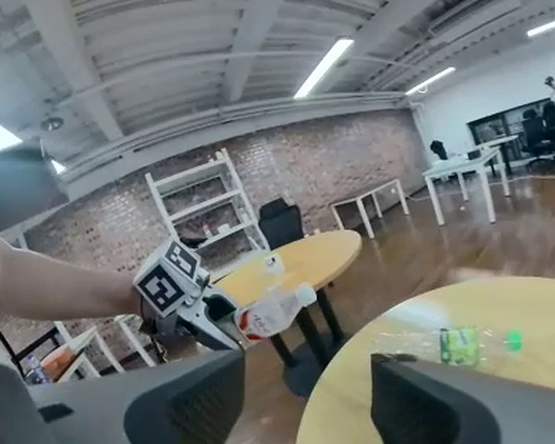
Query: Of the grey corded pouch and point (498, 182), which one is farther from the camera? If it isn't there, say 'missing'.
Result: missing
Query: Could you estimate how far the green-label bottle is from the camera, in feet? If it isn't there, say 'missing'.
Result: 0.7ft.
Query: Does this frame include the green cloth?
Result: No.
